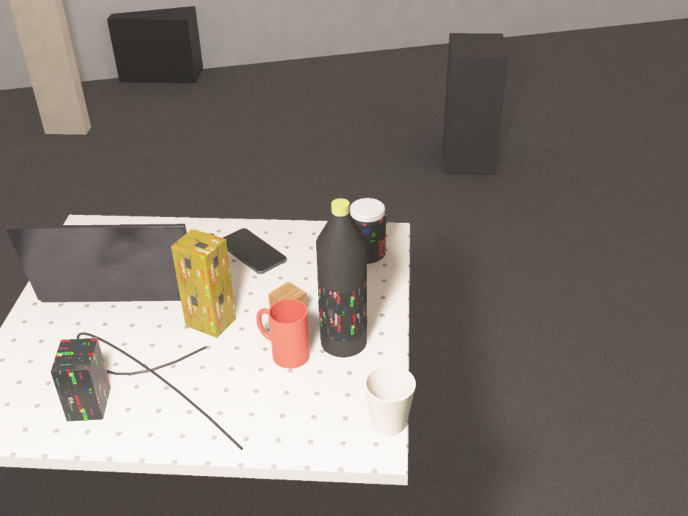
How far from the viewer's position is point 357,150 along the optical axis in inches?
151.77

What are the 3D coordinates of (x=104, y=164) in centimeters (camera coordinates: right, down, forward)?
(-112.0, -43.8, 379.6)

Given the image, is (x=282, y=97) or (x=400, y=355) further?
(x=282, y=97)

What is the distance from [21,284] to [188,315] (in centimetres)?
179.5

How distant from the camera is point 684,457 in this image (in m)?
2.372

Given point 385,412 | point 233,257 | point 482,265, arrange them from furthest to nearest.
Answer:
1. point 482,265
2. point 233,257
3. point 385,412

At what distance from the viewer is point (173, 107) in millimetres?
4254

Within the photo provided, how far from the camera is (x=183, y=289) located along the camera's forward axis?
1.512 m

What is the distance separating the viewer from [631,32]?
16.273 ft

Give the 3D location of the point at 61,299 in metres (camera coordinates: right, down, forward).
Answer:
(-0.570, 0.083, 1.632)

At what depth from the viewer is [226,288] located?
1525 millimetres

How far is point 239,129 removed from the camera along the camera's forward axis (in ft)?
13.287

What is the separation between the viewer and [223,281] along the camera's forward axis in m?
1.506

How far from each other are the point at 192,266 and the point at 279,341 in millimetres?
209

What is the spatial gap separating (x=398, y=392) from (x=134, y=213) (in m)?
2.355

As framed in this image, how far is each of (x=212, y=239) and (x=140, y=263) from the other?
0.177 meters

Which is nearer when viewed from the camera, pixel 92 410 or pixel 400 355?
pixel 92 410
